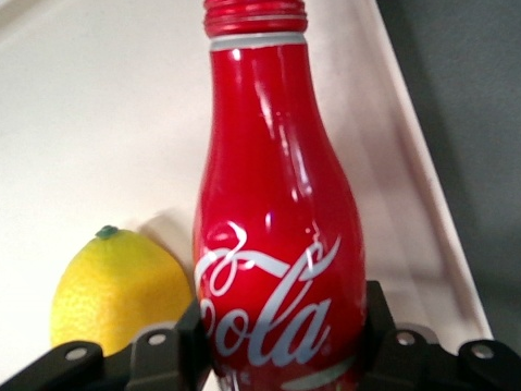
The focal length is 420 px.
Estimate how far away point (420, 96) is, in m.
0.157
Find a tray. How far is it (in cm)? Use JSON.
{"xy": [90, 80], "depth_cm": 20.2}
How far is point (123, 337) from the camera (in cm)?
15.4
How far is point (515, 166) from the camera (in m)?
0.152
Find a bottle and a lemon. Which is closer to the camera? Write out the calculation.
Bottle: at (271, 198), depth ≈ 9.8 cm
Lemon: at (118, 292), depth ≈ 15.9 cm
Depths: 9.8 < 15.9
Answer: bottle
